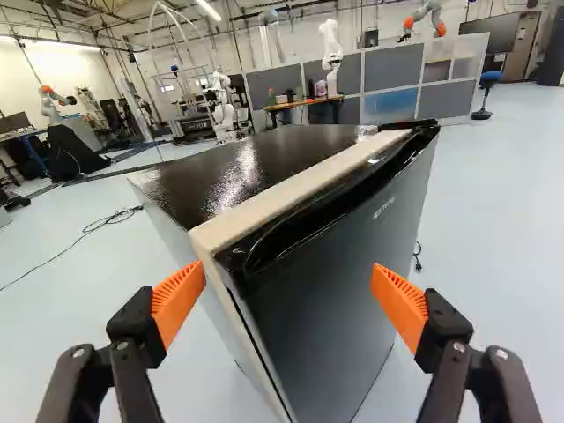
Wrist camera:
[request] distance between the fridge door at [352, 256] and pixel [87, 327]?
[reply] Roughly 5.0 ft.
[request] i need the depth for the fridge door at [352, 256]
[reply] Roughly 0.9 ft.
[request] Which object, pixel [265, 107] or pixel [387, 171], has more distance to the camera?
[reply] Pixel [265, 107].
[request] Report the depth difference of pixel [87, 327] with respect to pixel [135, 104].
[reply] Roughly -15.5 ft.
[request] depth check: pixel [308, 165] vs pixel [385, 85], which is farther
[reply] Pixel [385, 85].
